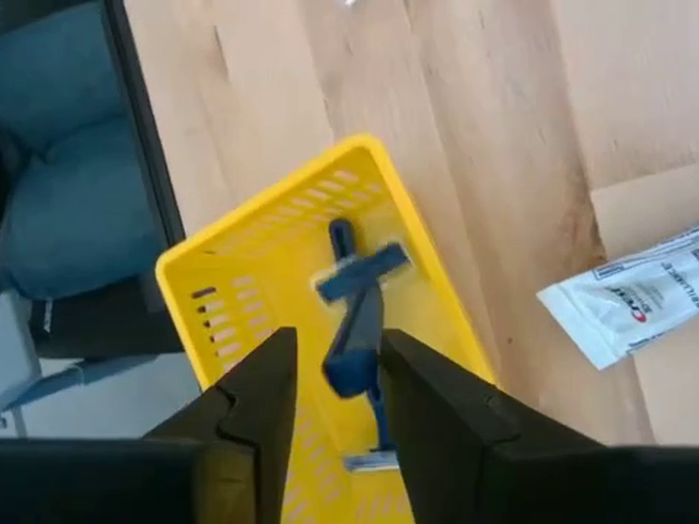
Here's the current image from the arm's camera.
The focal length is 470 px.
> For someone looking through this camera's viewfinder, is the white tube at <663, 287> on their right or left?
Right
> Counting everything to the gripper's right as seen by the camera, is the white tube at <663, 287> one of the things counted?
Yes
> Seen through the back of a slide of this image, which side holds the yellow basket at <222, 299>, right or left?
Right
